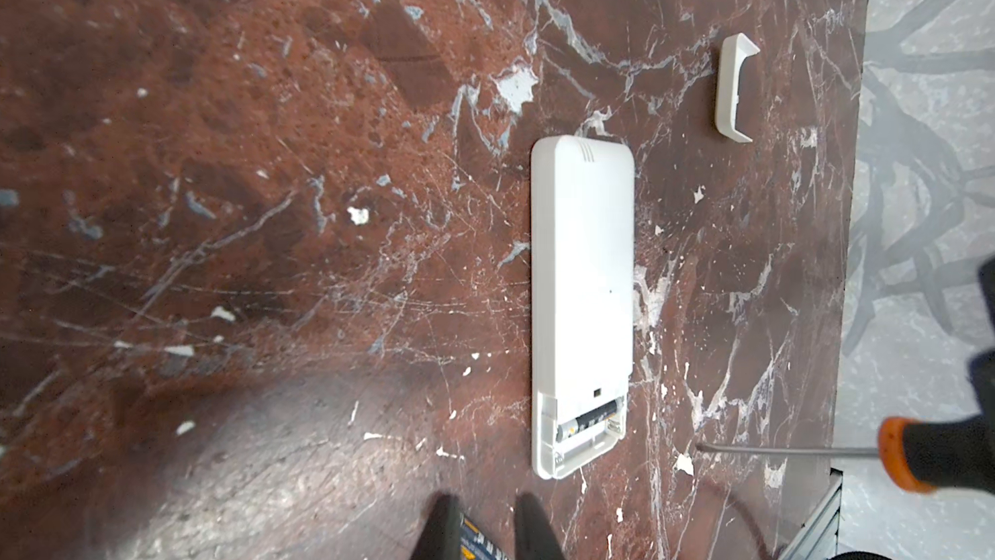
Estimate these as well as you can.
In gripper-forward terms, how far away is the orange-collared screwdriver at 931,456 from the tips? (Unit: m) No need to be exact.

0.02 m

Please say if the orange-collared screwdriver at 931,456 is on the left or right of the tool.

right

